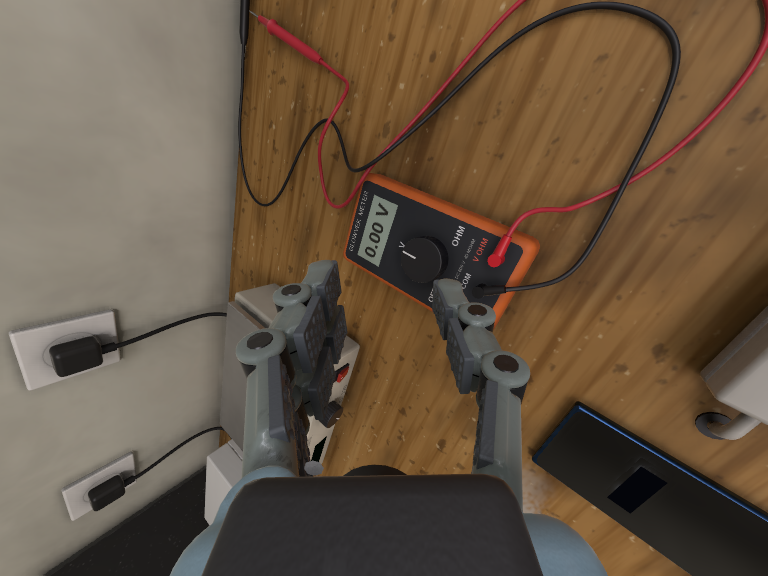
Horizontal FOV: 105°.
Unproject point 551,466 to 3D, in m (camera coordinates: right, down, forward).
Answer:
(0.139, 0.149, 0.245)

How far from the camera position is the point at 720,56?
156 millimetres

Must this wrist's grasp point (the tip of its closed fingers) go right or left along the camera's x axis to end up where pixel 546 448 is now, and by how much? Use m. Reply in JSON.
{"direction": "right", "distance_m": 0.133}

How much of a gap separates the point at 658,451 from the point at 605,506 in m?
0.064

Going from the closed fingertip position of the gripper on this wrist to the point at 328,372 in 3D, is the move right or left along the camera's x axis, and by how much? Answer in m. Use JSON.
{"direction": "left", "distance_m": 0.025}

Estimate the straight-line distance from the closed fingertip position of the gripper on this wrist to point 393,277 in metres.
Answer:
0.122

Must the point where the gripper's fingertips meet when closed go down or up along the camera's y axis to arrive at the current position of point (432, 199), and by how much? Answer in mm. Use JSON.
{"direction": "up", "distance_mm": 79}

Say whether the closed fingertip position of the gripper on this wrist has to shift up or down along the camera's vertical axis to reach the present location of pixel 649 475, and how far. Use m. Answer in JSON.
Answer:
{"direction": "down", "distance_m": 0.123}

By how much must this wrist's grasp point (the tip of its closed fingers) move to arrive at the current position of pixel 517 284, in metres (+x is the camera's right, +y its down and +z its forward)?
(0.095, -0.011, 0.069)

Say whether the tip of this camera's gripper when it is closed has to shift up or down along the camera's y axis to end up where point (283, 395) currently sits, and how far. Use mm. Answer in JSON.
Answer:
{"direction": "down", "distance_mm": 19}

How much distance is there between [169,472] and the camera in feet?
1.952

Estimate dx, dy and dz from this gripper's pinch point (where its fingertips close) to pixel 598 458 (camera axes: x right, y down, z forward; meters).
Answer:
(0.161, 0.121, 0.078)

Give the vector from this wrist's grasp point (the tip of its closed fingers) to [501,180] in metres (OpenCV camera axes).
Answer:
(0.089, -0.091, 0.081)

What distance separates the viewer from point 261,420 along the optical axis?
0.068 metres

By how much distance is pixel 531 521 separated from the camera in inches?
1.86

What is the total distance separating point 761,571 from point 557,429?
128 mm

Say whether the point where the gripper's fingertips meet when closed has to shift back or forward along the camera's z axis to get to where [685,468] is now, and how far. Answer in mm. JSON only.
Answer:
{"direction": "forward", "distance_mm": 51}

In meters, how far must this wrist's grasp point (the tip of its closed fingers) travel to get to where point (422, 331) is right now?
0.160

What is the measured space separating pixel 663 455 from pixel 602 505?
0.065m

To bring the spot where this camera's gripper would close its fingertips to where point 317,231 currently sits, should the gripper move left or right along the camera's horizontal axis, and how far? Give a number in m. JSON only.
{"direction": "left", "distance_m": 0.080}
